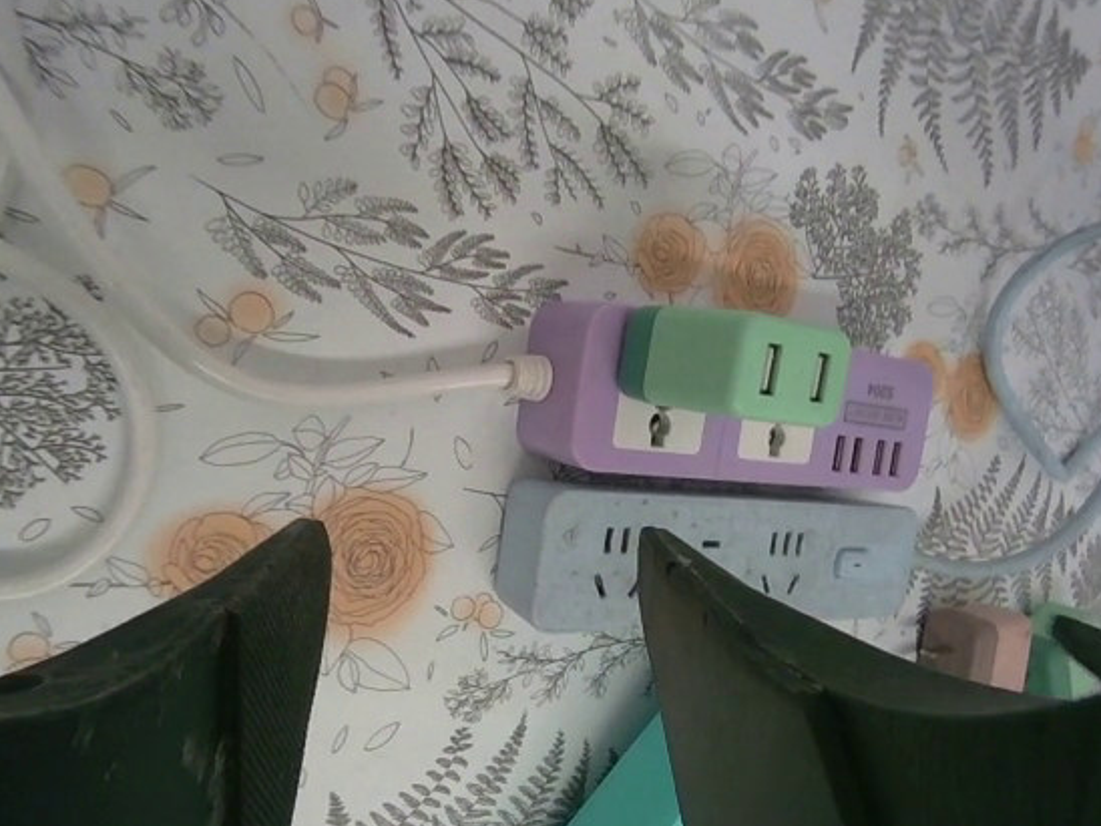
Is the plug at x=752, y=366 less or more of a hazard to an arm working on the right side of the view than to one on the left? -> more
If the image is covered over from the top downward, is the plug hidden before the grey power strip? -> yes
